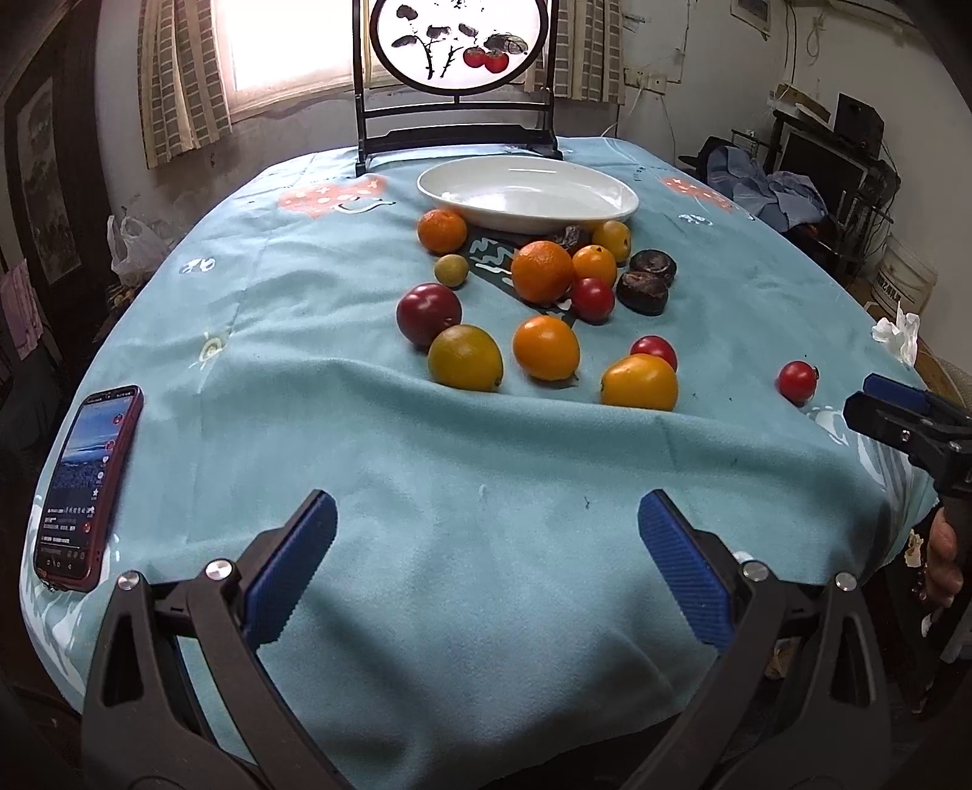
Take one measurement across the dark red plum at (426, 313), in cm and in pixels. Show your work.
Actual size ≈ 3.9 cm
Endpoints: (403, 333), (452, 291)
Size in pixels = √((452 − 403)² + (333 − 291)²) = 65 px
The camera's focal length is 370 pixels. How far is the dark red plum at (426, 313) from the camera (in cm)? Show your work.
Depth = focal length × actual size ÷ size in pixels = 370 × 3.9 ÷ 65 = 22.2 cm
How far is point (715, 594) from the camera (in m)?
0.060
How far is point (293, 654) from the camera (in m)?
0.096
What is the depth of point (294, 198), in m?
0.414
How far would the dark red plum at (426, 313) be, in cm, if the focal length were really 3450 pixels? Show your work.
Depth = focal length × actual size ÷ size in pixels = 3450 × 3.9 ÷ 65 = 207.0 cm
